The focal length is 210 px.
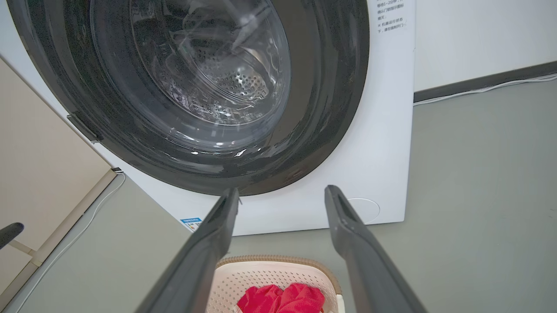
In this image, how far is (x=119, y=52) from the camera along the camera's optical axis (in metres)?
0.325

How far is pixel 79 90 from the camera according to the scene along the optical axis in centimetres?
32.8

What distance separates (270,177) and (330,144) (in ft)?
0.402

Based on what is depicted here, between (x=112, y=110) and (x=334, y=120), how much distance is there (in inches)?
14.68

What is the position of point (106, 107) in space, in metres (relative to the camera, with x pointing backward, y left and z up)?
(-0.355, 0.293, 0.085)

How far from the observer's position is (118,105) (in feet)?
1.184

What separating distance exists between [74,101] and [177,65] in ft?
0.589

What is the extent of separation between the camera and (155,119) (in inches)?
15.26

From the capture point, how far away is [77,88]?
0.326m

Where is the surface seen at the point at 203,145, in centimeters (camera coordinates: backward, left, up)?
(-39.4, 13.7, 2.1)

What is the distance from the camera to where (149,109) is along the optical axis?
38.2 centimetres

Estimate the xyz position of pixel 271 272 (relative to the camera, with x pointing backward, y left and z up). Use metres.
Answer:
(-0.389, 0.012, -0.214)

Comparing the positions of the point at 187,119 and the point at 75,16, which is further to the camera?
the point at 187,119

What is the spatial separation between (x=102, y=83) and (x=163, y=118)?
4.16 inches

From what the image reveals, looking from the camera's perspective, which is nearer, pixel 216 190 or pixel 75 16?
pixel 75 16

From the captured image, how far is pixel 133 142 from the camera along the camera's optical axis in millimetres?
390

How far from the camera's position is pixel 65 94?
325 millimetres

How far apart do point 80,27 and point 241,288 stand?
1.669ft

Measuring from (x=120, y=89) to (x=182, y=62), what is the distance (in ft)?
0.402

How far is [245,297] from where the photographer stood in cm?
41.1
